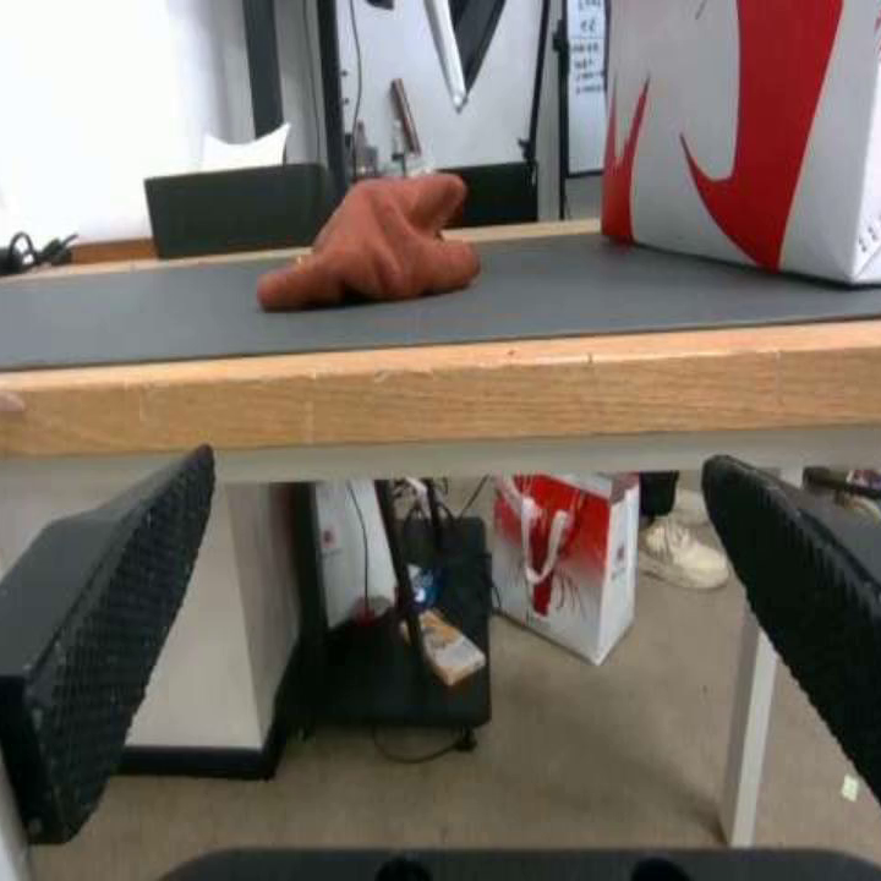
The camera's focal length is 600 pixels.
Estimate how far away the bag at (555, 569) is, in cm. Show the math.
True span ≈ 32.3 cm
Opposite edges: (493, 569), (635, 569)
Span in the image = 635 − 493 = 142 px
Depth = focal length × true span ÷ span in the image = 600 × 32.3 ÷ 142 = 136.5 cm
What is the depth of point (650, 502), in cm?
160.4
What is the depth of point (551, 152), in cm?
262.0
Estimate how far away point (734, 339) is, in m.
0.209
